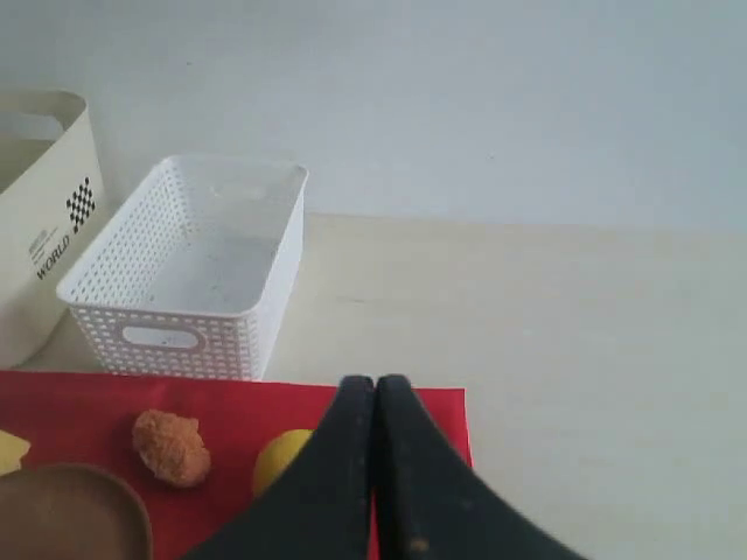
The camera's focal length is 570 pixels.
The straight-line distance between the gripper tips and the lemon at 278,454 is 24.9 cm.
